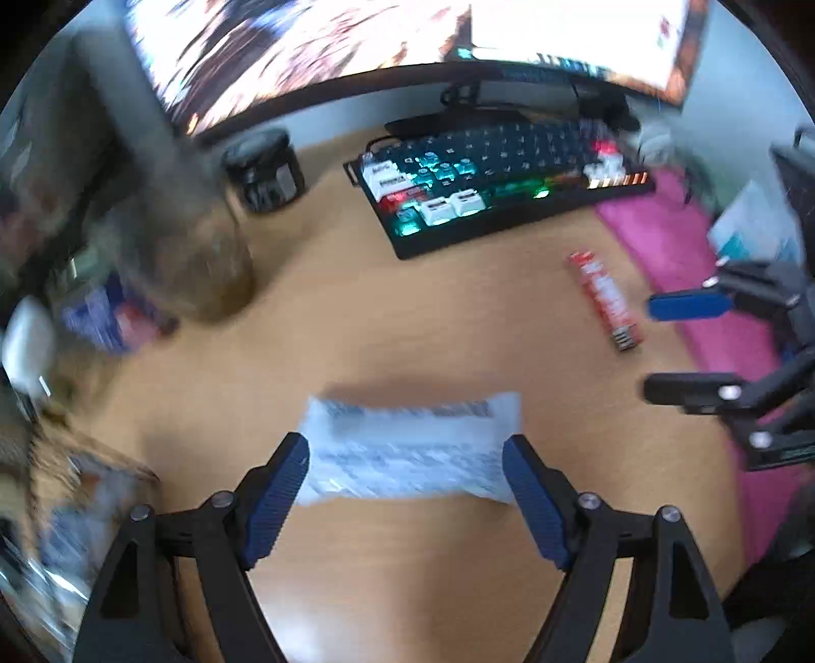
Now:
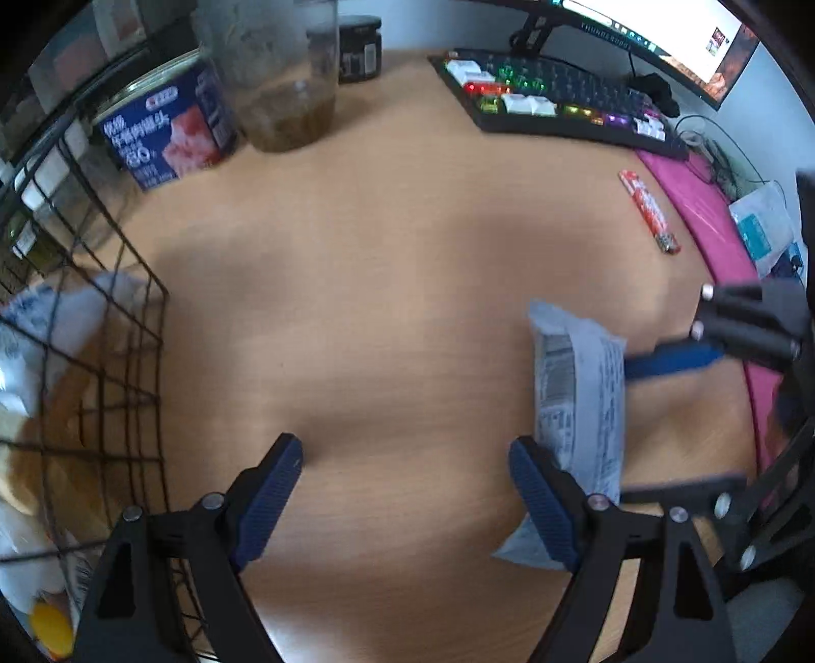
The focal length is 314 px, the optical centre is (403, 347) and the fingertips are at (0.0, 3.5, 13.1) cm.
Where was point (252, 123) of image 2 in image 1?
[180, 310]
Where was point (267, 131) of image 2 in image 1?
[196, 315]
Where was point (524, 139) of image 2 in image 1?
[452, 253]
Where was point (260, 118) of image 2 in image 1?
[185, 305]
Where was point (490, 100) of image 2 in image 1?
[408, 217]
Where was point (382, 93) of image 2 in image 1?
[306, 220]
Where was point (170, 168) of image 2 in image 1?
[130, 350]
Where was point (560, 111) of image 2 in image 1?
[491, 199]
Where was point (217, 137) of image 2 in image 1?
[159, 319]
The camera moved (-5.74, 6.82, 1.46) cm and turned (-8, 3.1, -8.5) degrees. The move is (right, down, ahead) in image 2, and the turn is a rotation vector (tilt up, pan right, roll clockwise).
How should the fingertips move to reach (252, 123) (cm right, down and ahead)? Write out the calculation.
In image 1: (180, 310)
Lens distortion: too large to triangulate
Depth ≈ 13.8 cm
Right of the camera ≈ -9.2 cm
Down from the camera ≈ -13.6 cm
Offset = (right, down, depth) − fingertips = (-9.2, -13.6, 13.8) − (0.0, 3.5, 13.1) = (-9.2, -17.1, 0.7) cm
Between the fingers? no
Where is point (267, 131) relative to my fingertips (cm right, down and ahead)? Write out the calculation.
In image 1: (196, 315)
Lens distortion: too large to triangulate
Depth ≈ 14.8 cm
Right of the camera ≈ -8.5 cm
Down from the camera ≈ -13.4 cm
Offset = (right, down, depth) − fingertips = (-8.5, -13.4, 14.8) − (0.0, 3.5, 13.1) = (-8.5, -16.9, 1.7) cm
Between the fingers? no
